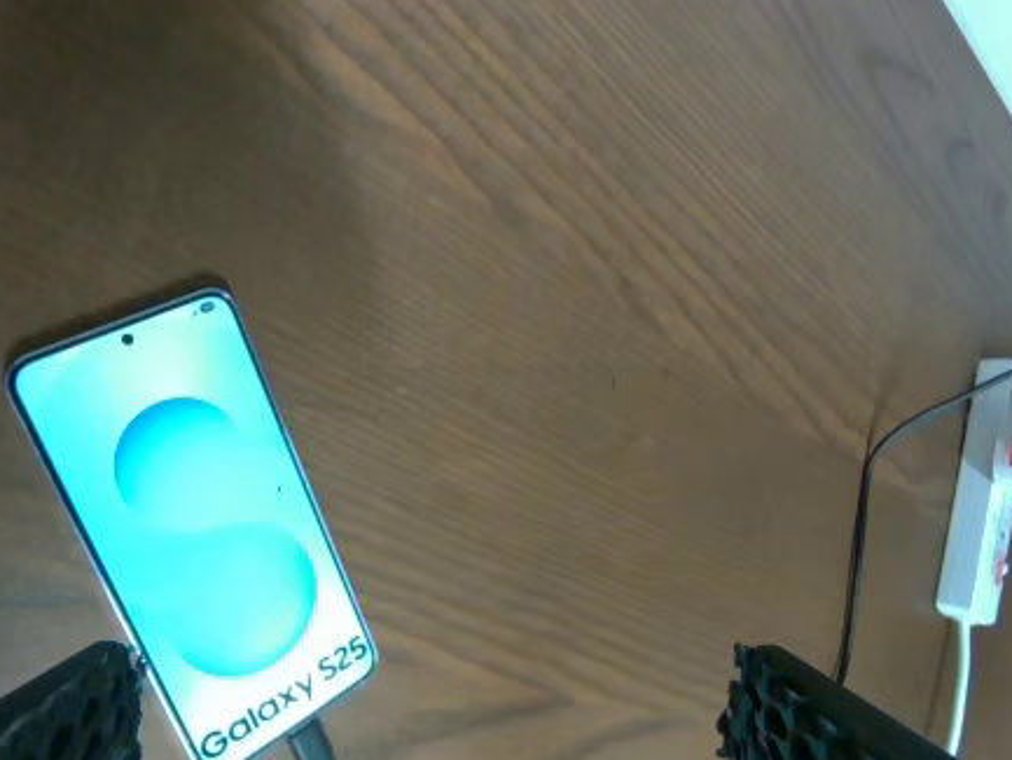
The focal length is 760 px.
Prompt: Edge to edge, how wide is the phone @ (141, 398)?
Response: Best guess: 0.069 metres.

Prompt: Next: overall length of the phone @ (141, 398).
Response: Approximately 0.145 metres.

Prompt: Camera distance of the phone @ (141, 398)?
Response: Estimated at 0.224 metres.

